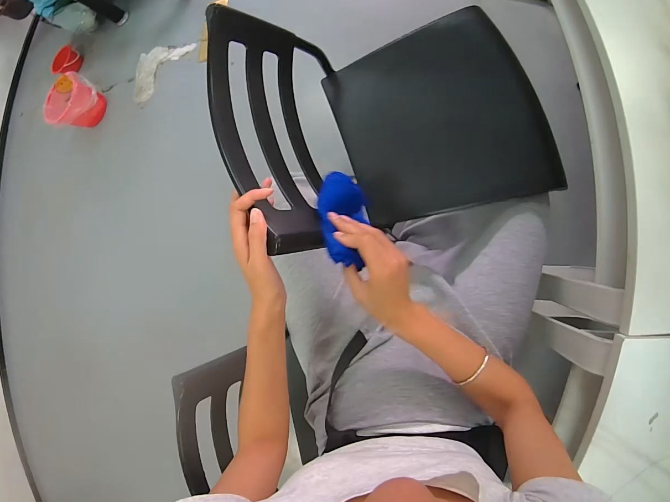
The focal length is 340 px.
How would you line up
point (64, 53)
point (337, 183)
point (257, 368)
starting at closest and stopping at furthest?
point (257, 368)
point (337, 183)
point (64, 53)

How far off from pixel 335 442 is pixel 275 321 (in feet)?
0.638

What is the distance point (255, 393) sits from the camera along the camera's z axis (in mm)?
383

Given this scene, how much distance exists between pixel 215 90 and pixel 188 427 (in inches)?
18.47

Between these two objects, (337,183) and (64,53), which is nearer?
(337,183)

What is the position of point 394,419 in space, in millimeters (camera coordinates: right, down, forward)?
(90, 225, 418)

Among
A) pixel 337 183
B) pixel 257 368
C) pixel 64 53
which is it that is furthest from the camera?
pixel 64 53

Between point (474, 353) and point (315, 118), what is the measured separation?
1126mm

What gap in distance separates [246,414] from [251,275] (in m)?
0.181

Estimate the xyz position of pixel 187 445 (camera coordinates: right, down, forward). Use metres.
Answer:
(-0.198, 0.285, 0.400)

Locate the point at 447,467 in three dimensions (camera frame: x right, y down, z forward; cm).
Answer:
(11.7, 20.0, 26.3)

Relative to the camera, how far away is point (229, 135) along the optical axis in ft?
1.322

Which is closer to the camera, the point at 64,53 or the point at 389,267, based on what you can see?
the point at 389,267

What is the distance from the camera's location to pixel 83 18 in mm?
999

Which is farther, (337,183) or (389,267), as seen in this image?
(337,183)

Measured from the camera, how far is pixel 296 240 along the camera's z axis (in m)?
0.385

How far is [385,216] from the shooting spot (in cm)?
63.3

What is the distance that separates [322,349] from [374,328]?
9.3 centimetres

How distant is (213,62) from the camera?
0.389 meters

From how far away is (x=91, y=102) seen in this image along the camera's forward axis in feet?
3.693

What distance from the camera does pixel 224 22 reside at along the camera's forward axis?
14.94 inches

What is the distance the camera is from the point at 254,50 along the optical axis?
0.442m

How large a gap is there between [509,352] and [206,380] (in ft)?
1.564
